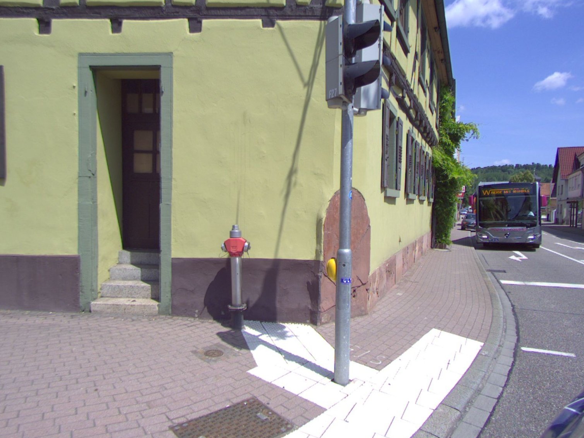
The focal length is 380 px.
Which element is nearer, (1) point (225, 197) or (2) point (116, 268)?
(1) point (225, 197)

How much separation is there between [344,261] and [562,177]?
75.1 m

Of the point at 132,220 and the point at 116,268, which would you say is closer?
the point at 116,268

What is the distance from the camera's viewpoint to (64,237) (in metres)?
4.86

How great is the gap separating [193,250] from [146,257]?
47.1 inches

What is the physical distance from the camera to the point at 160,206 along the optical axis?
487 centimetres

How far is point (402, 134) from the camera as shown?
7.97 m

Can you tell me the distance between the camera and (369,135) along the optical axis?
531 centimetres

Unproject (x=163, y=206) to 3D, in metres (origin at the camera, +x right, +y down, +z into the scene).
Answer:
(-1.65, -0.16, 4.85)

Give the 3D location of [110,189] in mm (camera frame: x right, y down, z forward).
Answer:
(-2641, -416, 5424)

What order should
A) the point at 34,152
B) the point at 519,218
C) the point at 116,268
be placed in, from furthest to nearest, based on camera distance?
the point at 519,218 > the point at 116,268 > the point at 34,152

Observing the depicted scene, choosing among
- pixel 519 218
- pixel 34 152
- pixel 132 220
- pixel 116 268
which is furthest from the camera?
pixel 519 218

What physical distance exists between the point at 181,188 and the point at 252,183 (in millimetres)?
916

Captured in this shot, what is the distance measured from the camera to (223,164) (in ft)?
16.0

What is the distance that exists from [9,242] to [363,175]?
4.76 meters

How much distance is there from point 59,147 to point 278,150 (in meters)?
2.86

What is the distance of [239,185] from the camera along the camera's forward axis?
4.90 meters

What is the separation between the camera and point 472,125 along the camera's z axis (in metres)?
15.8

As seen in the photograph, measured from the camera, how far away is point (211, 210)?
4897 mm

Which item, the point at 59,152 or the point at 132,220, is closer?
the point at 59,152

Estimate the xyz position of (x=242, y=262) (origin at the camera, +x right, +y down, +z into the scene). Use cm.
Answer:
(-61, 52, 469)

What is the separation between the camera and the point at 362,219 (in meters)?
5.26

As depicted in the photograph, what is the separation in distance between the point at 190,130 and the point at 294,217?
1.70m
